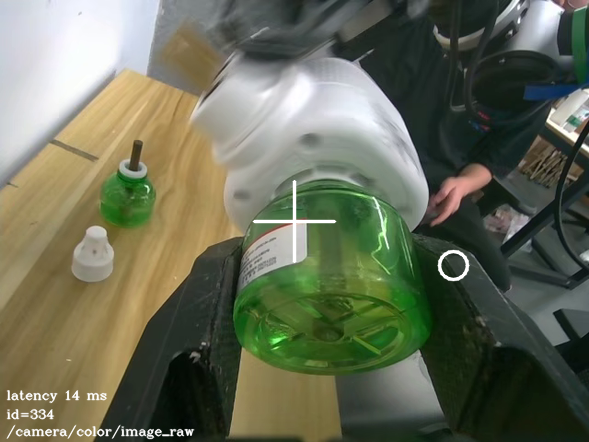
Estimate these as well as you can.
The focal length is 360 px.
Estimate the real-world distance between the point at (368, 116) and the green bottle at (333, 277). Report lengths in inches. 2 inches
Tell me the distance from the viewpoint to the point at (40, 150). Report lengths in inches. 13 inches
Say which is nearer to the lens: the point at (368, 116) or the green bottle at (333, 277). the green bottle at (333, 277)
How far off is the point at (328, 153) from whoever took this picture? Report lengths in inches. 4 inches
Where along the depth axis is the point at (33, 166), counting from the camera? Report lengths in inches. 12 inches
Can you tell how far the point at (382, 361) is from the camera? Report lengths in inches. 3 inches
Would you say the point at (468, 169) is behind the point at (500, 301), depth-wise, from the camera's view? yep
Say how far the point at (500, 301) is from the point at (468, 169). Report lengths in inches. 39 inches
